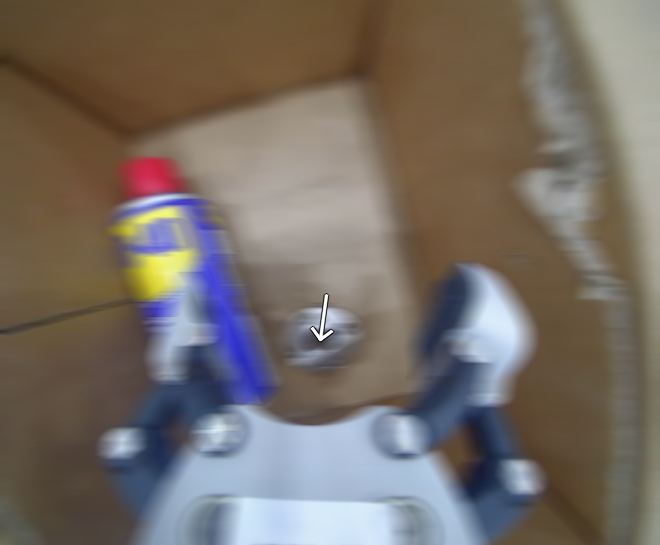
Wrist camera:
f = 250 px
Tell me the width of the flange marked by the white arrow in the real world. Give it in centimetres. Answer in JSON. {"estimate_cm": 6.0}
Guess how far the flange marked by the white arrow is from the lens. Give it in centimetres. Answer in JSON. {"estimate_cm": 21.3}
